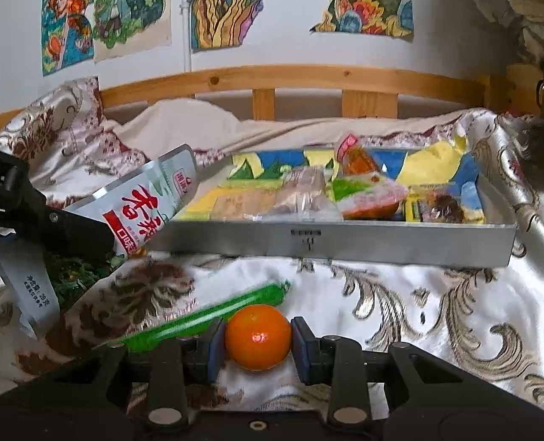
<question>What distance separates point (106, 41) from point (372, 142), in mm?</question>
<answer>763 mm</answer>
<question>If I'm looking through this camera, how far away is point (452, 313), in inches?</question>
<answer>7.1 in</answer>
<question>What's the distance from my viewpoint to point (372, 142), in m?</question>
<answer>0.492 m</answer>
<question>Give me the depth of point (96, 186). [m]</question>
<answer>0.443 m</answer>
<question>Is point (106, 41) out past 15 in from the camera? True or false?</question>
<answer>true</answer>
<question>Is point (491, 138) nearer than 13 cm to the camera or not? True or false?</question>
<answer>false</answer>
